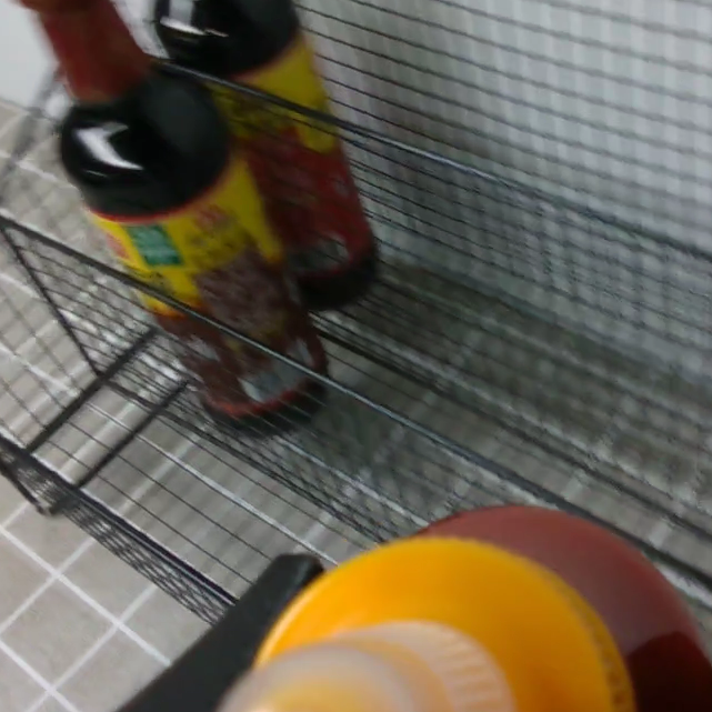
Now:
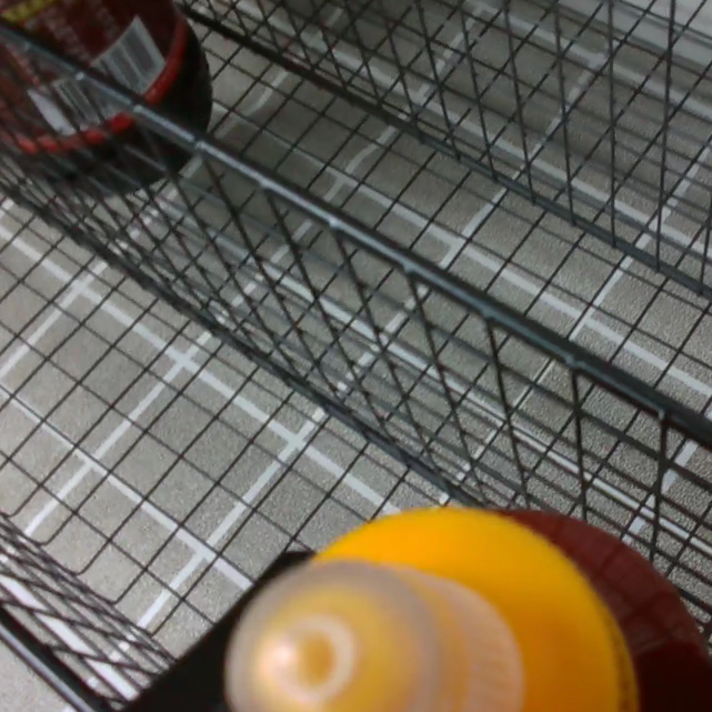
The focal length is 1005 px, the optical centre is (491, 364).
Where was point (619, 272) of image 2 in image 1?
[577, 482]
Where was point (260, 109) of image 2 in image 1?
[356, 383]
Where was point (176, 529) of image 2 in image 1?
hidden
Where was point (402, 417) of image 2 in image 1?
hidden
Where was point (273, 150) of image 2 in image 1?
[366, 406]
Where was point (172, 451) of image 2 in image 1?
hidden
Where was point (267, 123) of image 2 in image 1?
[362, 390]
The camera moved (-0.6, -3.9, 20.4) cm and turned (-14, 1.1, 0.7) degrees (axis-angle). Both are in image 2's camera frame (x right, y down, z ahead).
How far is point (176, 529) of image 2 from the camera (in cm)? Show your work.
Same point in image 1: hidden, so can't triangulate
Depth by eye ≈ 30.6 cm
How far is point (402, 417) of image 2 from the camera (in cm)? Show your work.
Same point in image 1: hidden, so can't triangulate
Depth by eye ≈ 30.7 cm
